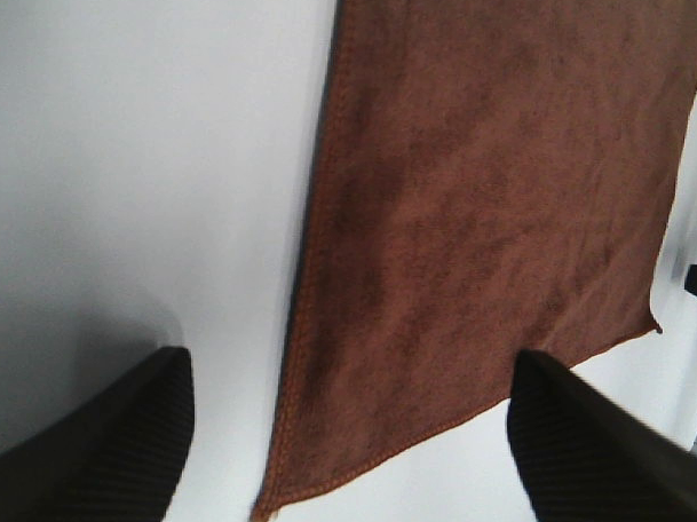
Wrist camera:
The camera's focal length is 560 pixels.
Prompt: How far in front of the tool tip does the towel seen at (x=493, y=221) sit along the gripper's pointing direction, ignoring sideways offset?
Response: I'd say 9.6 cm.

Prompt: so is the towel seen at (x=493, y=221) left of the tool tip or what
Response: No

